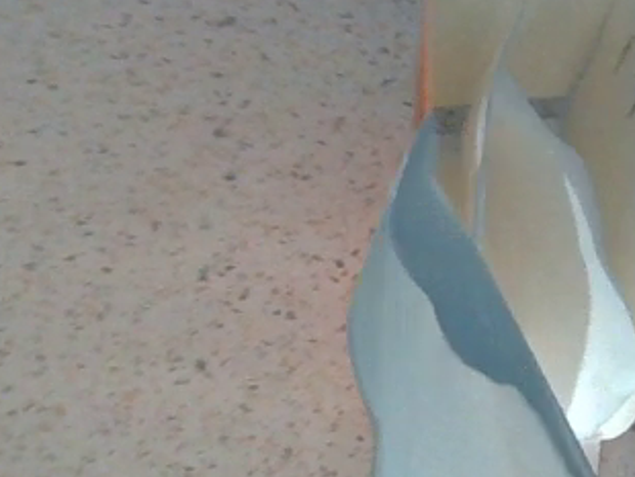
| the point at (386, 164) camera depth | 29.0 cm. |
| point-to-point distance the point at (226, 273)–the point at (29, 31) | 12.2 cm. |
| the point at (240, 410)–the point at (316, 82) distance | 12.1 cm. |
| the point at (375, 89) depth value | 29.6 cm. |
